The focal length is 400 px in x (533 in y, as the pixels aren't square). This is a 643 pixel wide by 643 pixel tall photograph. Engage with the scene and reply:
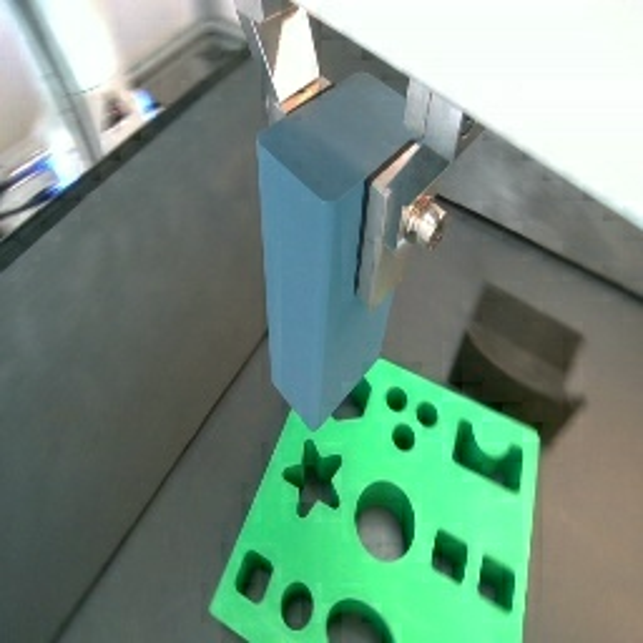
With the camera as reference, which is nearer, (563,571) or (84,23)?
(563,571)

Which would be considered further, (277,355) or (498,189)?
(498,189)

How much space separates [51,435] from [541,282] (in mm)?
588

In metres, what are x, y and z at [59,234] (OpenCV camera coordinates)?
(-0.236, -0.062, 0.361)

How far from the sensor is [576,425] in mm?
435

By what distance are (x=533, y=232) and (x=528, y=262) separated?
3.5cm

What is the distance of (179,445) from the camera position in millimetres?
423

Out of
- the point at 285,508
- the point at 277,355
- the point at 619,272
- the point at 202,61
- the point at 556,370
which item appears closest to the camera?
the point at 277,355

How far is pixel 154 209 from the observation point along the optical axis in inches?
16.36

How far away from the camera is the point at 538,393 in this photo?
39.1 cm

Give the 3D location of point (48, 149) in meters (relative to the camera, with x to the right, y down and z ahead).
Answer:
(-0.365, -0.181, 0.536)

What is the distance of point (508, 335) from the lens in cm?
48.1

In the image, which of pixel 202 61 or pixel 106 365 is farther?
pixel 202 61

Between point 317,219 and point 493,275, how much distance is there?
495mm

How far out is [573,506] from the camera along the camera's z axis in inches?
15.53

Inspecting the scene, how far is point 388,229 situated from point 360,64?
57.6cm

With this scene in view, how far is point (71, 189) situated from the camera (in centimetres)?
38.7

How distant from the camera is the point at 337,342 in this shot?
157mm

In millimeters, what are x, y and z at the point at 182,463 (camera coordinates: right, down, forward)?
(-142, 113, 423)

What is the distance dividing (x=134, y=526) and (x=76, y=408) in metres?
0.107

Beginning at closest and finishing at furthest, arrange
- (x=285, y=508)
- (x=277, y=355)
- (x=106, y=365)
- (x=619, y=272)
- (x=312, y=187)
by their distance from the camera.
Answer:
(x=312, y=187), (x=277, y=355), (x=285, y=508), (x=106, y=365), (x=619, y=272)

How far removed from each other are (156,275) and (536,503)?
0.430 m

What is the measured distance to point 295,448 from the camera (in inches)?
14.83
